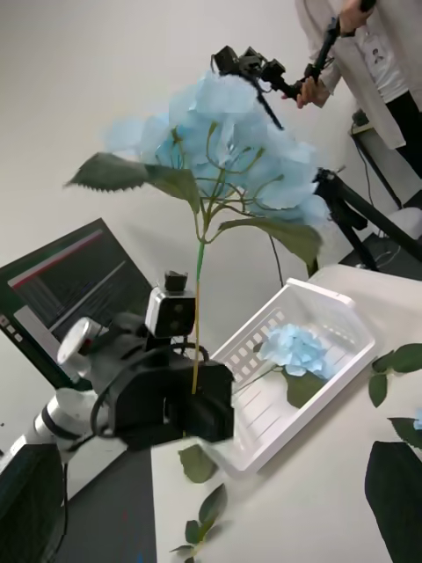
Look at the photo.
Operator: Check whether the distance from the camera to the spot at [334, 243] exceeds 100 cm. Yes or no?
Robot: yes
